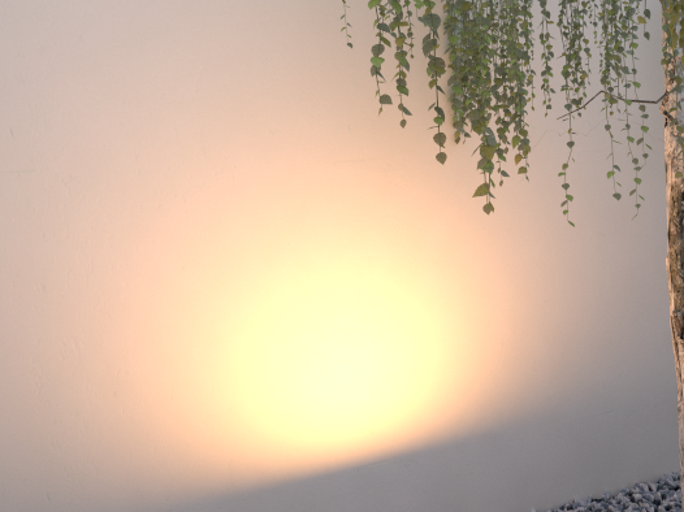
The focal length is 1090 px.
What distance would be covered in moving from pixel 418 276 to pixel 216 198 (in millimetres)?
592

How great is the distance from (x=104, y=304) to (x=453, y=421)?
1.00m

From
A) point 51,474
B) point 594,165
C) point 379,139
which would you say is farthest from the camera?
point 594,165

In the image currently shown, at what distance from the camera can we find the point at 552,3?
11.5ft

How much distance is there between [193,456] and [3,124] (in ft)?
3.05

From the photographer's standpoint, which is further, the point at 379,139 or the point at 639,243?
the point at 639,243

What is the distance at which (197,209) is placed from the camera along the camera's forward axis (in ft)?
10.4

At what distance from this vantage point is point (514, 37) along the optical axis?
252cm

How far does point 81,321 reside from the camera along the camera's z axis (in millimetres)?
3092

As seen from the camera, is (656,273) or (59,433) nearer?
(59,433)

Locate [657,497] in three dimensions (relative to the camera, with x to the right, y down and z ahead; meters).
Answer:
(0.99, 0.80, 3.51)

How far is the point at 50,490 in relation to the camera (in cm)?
308

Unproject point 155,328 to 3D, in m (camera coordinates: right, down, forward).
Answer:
(-0.44, 0.19, 3.15)

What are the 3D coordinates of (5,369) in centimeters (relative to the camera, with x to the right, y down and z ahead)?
(-73, 27, 304)

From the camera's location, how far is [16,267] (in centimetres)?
304

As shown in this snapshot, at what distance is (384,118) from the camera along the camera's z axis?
11.0ft

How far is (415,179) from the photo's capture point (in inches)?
133

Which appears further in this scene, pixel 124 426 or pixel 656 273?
pixel 656 273

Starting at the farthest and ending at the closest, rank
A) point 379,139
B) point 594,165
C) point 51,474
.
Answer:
point 594,165 > point 379,139 > point 51,474

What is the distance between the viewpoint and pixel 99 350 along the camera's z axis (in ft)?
10.2

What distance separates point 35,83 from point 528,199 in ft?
4.36

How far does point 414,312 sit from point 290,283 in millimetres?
364

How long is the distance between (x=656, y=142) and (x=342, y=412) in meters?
1.35
